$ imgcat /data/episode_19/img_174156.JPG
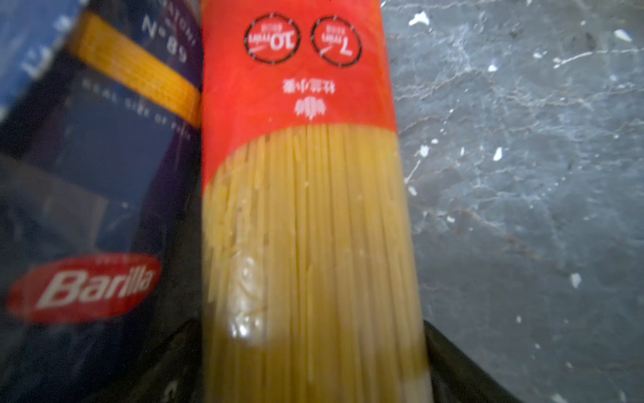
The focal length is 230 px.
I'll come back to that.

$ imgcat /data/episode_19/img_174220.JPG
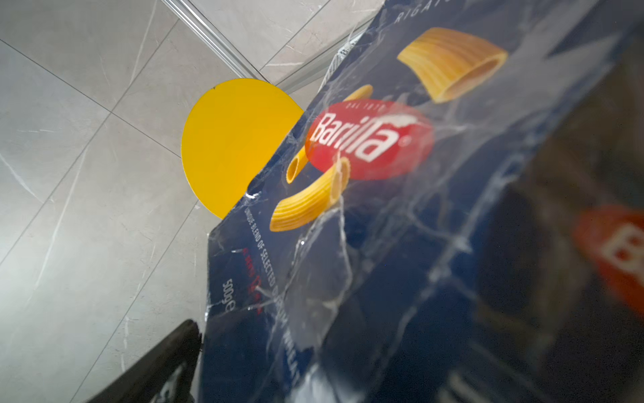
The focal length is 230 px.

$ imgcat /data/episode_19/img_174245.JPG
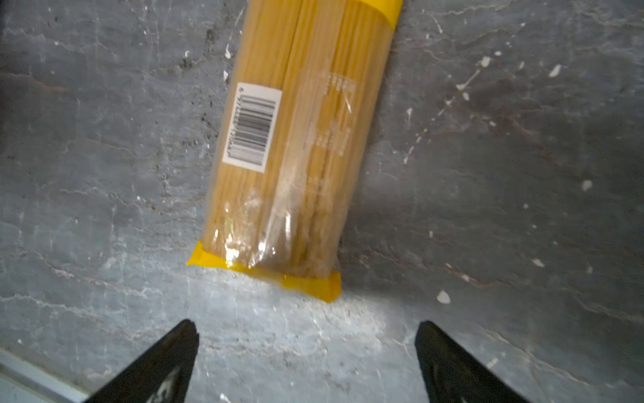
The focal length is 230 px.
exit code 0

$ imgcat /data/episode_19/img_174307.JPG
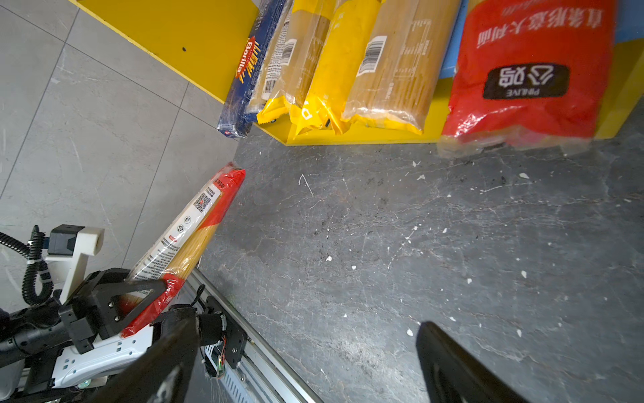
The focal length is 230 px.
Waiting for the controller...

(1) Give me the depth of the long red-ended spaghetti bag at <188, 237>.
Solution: about 339 millimeters
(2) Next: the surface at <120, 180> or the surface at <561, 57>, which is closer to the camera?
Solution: the surface at <561, 57>
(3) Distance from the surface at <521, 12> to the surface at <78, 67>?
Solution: about 817 millimeters
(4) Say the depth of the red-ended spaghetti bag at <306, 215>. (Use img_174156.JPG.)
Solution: about 67 millimeters
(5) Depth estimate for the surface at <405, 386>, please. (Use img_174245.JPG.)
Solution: about 141 millimeters
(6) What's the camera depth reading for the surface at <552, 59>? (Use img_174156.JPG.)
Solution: about 121 millimeters
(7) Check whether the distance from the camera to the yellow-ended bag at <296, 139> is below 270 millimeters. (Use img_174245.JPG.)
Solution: yes
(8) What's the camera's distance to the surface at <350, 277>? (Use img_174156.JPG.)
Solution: about 65 millimeters
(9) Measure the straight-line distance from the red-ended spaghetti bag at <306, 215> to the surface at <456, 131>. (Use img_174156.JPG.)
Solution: about 97 millimeters
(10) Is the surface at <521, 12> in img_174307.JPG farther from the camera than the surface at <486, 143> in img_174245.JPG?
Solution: yes
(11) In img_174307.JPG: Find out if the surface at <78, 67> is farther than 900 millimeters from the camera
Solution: no
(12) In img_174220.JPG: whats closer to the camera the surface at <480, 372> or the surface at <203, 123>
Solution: the surface at <480, 372>
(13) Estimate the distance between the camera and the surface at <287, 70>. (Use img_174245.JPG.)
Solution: about 115 millimeters
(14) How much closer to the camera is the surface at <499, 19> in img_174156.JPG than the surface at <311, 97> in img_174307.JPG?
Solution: 132 millimeters
